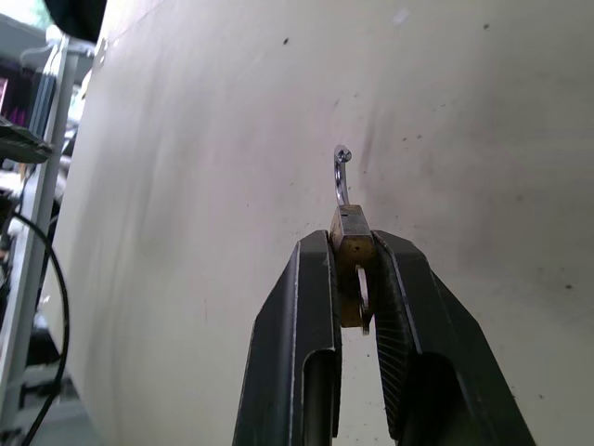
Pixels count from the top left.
> At what distance from the camera does the brass padlock appear? [centimetres] Just the number.
8.5
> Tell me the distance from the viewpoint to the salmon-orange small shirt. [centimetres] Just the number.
Not visible
